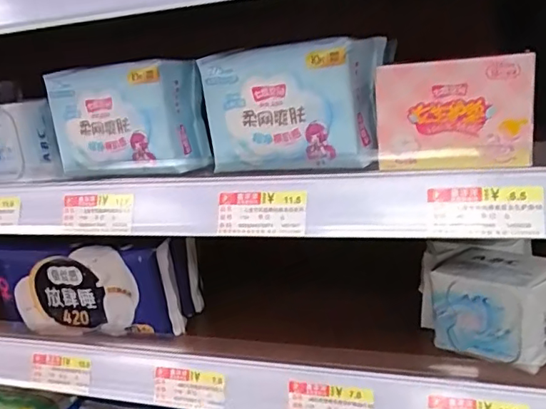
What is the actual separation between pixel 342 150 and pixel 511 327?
0.17 meters

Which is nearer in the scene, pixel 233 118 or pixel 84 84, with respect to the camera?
pixel 233 118

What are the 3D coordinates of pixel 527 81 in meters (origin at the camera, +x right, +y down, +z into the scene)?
(0.145, -0.070, 0.306)

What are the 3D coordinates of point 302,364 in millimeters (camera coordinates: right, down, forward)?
(23, 124, 415)

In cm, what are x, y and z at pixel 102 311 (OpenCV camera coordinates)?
(-15.1, 9.5, 47.7)

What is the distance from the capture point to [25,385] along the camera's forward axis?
497 mm

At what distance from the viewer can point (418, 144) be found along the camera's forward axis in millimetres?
339

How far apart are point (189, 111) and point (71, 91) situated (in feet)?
0.31

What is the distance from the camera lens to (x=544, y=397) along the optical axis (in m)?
0.35

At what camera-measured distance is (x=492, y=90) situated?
31.4 centimetres

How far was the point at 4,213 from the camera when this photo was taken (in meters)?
0.45

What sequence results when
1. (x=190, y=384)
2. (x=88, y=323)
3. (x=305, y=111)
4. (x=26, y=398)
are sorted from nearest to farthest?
(x=305, y=111), (x=190, y=384), (x=88, y=323), (x=26, y=398)

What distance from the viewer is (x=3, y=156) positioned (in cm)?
45.6

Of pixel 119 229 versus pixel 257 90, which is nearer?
pixel 257 90

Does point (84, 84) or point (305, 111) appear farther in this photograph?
point (84, 84)

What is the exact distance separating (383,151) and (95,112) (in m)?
0.23

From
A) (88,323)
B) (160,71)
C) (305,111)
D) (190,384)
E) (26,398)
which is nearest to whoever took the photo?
(305,111)

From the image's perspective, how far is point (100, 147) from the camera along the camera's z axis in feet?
1.38

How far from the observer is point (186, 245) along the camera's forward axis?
503 mm

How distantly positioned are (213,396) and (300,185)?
0.19 meters

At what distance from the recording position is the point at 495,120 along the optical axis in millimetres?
318

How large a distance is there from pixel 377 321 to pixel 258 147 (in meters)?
0.20

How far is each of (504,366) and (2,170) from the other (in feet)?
1.41
